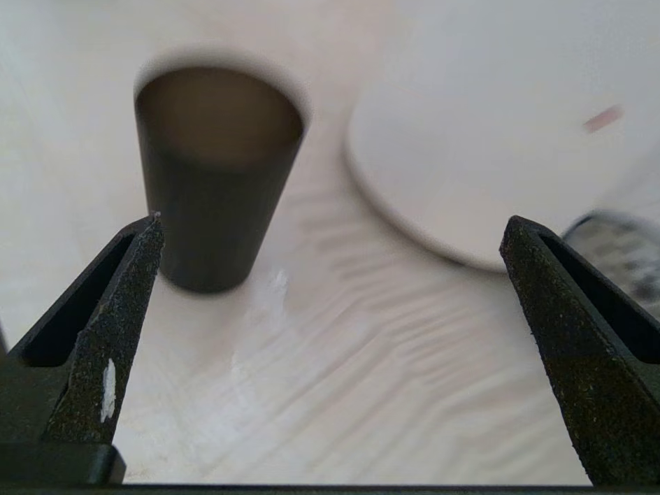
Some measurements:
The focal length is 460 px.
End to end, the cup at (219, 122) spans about 0.13 metres.
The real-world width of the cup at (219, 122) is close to 0.07 metres.
